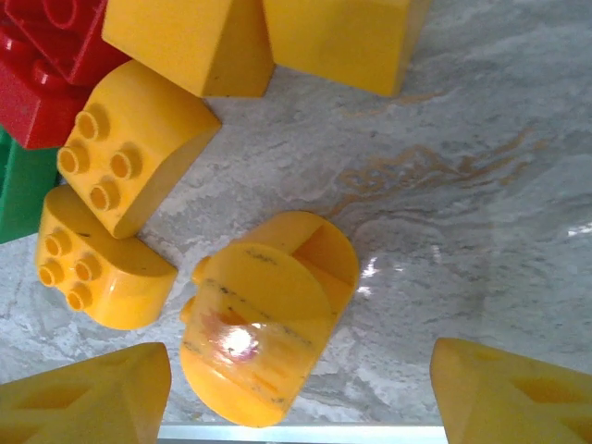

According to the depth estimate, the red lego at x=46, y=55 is 106 mm from the camera.
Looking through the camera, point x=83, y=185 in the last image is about 124 mm away.
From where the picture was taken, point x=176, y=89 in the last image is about 113 mm away.
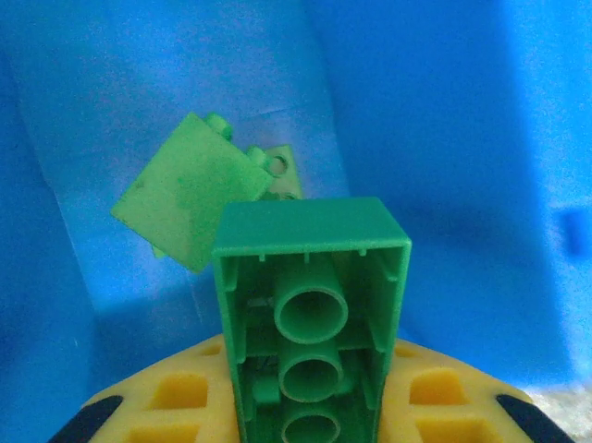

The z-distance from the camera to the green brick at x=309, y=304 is 72 mm.
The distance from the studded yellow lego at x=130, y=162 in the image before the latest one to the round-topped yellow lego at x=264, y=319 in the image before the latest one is 62 mm.
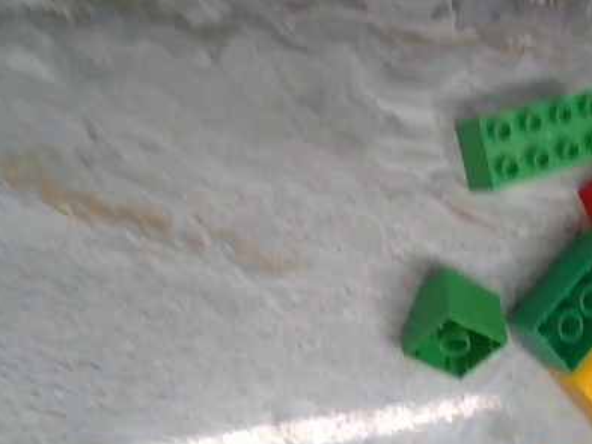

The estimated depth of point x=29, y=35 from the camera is 223 mm.
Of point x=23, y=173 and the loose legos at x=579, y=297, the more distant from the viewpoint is the loose legos at x=579, y=297.
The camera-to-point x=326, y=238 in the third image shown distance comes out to 252 mm.
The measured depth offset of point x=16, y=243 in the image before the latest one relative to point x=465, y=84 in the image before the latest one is 38 mm.
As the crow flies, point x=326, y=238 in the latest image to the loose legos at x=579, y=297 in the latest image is 118 mm.
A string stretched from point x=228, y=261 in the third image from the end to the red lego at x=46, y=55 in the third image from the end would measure 84 mm.
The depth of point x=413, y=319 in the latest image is 256 mm.
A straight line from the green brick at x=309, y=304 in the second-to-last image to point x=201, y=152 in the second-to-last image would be 59 mm long.
